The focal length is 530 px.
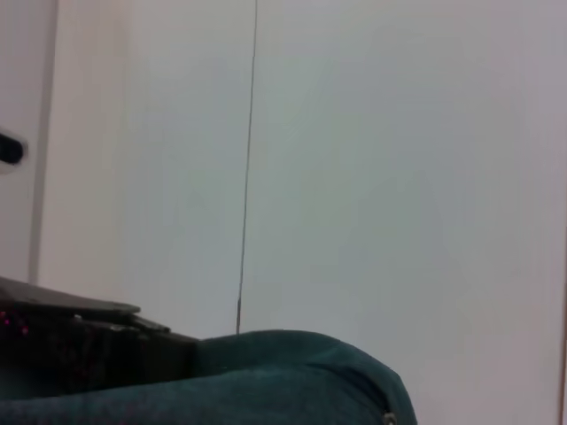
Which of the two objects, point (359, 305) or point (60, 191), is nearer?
point (359, 305)

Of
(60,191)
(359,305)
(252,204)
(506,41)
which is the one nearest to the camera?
(506,41)

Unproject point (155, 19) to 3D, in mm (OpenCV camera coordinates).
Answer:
(-214, -312, 862)

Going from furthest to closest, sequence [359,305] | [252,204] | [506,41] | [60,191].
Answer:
[60,191] > [252,204] > [359,305] > [506,41]

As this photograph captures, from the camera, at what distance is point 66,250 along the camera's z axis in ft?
3.579

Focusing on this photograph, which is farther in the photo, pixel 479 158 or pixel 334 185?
pixel 334 185

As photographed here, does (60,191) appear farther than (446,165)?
Yes

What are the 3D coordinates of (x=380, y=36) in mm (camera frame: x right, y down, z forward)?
(89, -174, 528)

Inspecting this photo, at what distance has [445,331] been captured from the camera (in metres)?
0.459

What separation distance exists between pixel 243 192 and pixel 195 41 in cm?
25.4

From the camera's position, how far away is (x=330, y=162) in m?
0.568

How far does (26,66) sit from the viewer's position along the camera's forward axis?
1.216 meters

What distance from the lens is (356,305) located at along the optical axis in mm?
531

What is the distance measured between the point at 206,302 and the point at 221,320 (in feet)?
0.128

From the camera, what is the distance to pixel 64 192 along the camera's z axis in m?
1.110

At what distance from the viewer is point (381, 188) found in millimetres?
516

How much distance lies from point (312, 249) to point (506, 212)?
0.704 feet

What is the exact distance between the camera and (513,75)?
1.409 feet

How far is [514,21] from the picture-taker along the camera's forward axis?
0.432 metres

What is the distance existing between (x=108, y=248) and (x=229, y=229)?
1.162 ft

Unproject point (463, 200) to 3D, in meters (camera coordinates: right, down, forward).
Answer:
(0.147, -0.012, 0.454)

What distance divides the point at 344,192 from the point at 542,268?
0.207 metres

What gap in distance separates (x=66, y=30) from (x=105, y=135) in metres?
0.334
